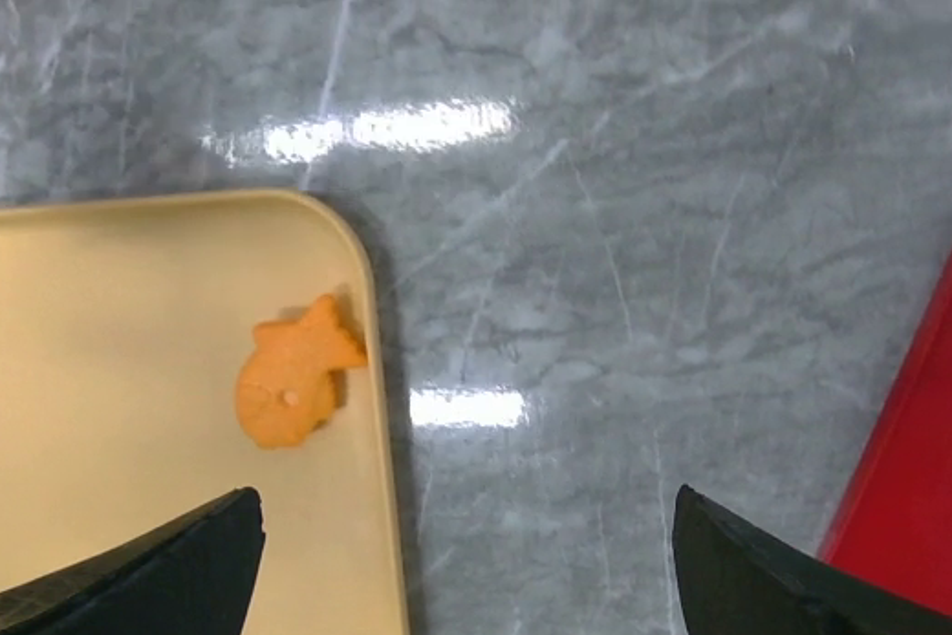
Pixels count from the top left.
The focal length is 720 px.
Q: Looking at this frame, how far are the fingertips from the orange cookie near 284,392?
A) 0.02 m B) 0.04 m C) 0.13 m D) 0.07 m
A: C
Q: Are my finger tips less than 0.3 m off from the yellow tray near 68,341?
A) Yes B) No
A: A
